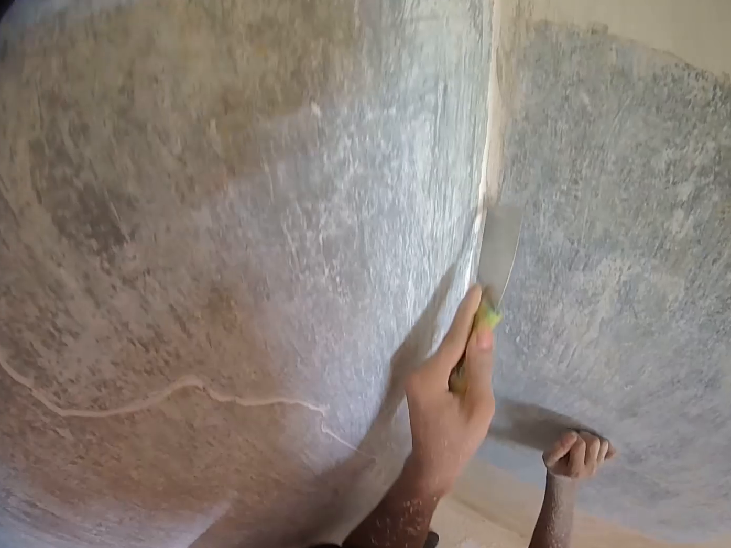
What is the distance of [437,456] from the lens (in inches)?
8.67

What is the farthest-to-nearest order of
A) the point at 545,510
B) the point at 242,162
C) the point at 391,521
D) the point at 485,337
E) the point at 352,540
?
the point at 545,510 > the point at 352,540 > the point at 391,521 > the point at 485,337 > the point at 242,162

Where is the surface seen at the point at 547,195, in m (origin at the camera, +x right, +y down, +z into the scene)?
(0.133, -0.062, 0.209)

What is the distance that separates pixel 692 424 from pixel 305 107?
0.437 meters

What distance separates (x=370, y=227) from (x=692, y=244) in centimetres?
22.1

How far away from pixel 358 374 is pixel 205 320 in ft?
0.458

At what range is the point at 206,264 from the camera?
0.106 meters

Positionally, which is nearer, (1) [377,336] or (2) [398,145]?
(2) [398,145]

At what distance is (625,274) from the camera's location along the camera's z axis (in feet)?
0.624

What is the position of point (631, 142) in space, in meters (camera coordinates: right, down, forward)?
(0.162, -0.089, 0.139)

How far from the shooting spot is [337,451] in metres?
0.261

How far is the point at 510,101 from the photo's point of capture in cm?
18.6

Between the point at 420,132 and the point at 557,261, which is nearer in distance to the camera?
the point at 420,132

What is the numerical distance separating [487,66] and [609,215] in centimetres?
13.5

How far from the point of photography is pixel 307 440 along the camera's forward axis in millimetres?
210

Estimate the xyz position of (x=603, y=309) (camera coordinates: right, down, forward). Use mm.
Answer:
(202, 27, 220)

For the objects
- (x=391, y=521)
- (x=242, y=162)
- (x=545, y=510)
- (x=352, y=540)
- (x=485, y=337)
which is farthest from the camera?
(x=545, y=510)

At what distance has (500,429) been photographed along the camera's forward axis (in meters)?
0.462

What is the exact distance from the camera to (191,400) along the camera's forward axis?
118 mm

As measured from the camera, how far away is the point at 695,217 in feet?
0.411

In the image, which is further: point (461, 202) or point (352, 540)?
point (352, 540)

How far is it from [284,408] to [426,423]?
113 millimetres

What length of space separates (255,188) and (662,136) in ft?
0.737
